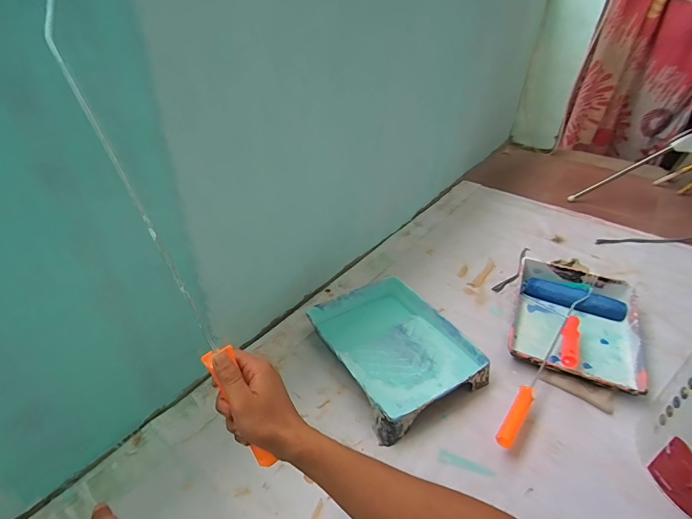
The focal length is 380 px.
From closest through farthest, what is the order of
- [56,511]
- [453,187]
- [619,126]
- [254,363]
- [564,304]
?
1. [254,363]
2. [56,511]
3. [564,304]
4. [453,187]
5. [619,126]

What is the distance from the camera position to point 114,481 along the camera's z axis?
0.64 metres

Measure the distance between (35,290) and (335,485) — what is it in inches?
18.35

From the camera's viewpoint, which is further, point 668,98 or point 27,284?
point 668,98

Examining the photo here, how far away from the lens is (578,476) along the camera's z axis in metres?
0.66

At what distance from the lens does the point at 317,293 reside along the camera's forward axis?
3.341 ft

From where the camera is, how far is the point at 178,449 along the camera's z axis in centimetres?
67.8

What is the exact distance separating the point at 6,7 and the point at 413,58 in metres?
0.86

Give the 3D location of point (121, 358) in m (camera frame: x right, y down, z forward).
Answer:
(-0.371, 0.164, 0.632)

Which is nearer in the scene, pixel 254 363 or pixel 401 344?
pixel 254 363

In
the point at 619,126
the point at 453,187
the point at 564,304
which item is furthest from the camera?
the point at 619,126

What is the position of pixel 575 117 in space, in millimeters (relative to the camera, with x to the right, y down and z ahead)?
(1046, -647, 1739)

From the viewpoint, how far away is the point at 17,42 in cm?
40.1

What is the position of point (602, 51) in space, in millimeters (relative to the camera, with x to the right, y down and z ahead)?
(1052, -855, 1571)

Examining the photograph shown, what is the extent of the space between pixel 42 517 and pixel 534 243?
1306mm

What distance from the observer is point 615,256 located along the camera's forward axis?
3.666 ft

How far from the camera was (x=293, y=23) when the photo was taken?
0.70 metres

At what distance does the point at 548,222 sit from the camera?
129.0 centimetres

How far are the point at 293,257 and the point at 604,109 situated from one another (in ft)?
5.29

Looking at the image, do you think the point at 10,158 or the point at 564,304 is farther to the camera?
the point at 564,304

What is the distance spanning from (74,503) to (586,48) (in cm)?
195.9

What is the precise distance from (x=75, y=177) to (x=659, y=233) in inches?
60.60

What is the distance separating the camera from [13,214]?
0.46m
